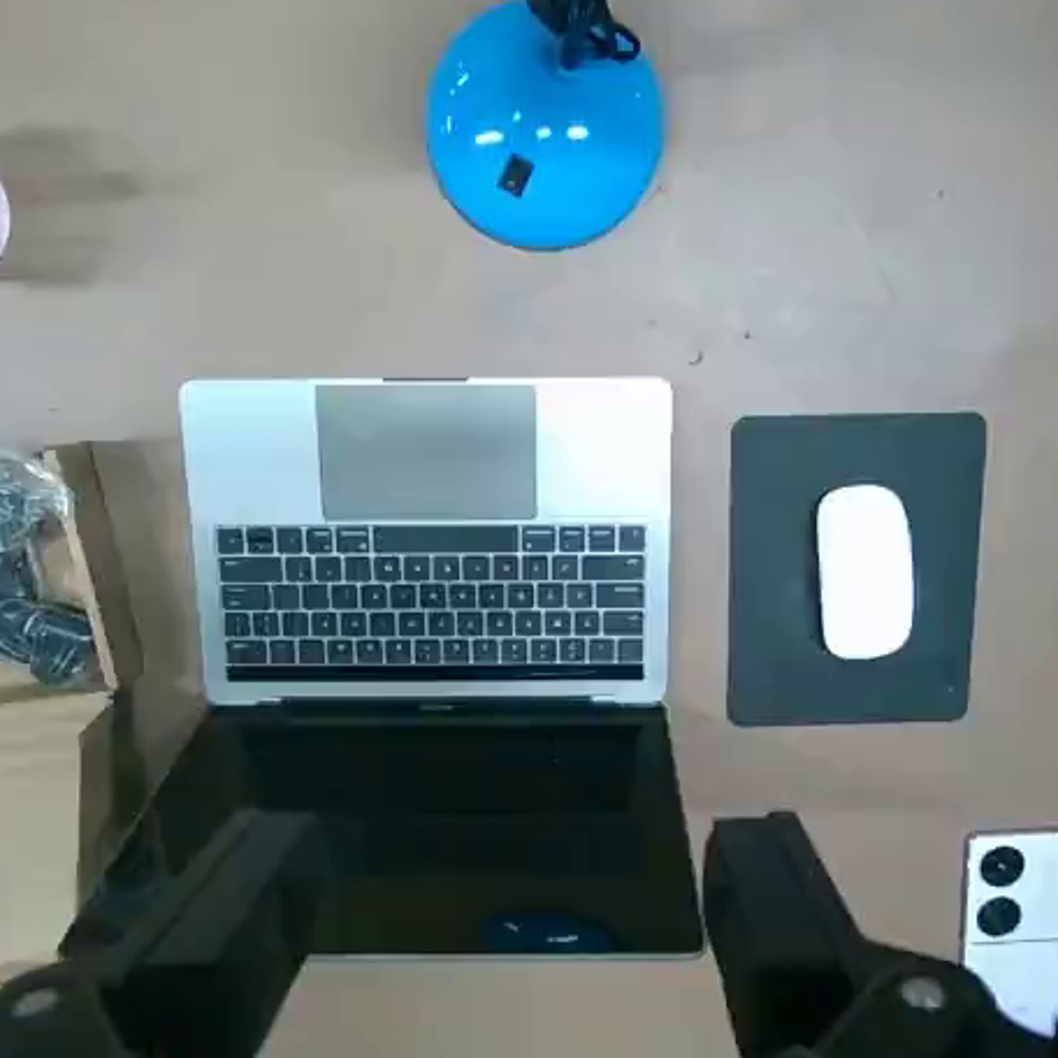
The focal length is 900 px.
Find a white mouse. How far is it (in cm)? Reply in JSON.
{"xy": [864, 553], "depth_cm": 56.1}
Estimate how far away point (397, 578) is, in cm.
57.9
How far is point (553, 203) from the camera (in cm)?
52.8
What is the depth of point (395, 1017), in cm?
64.9
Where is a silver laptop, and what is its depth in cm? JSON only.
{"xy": [421, 541], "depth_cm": 57.4}
